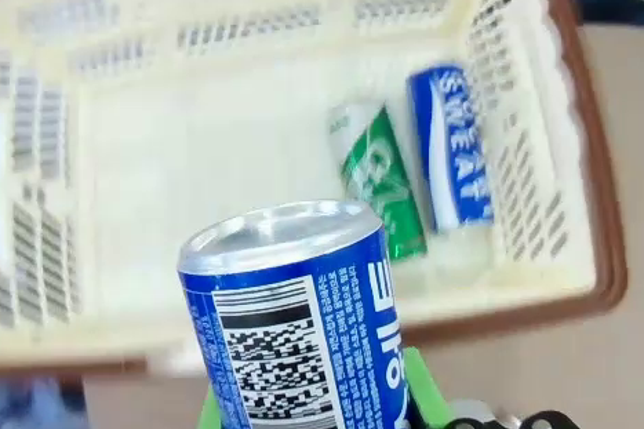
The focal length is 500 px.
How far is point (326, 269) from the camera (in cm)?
9.9
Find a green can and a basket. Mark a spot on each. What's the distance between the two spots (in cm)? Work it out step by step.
Green can: at (381, 174), depth ≈ 37.4 cm
Basket: at (131, 100), depth ≈ 45.7 cm
Offset in the image plane ≈ 24.0 cm
Depth offset = 45.7 - 37.4 = 8.3 cm
Distance = sqrt(offset in the image plane^2 + depth offset^2) = sqrt(24.0^2 + 8.3^2) = 25.4 cm
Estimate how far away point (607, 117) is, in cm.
41.0
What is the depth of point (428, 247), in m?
0.414
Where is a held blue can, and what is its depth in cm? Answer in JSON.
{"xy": [286, 335], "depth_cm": 10.1}
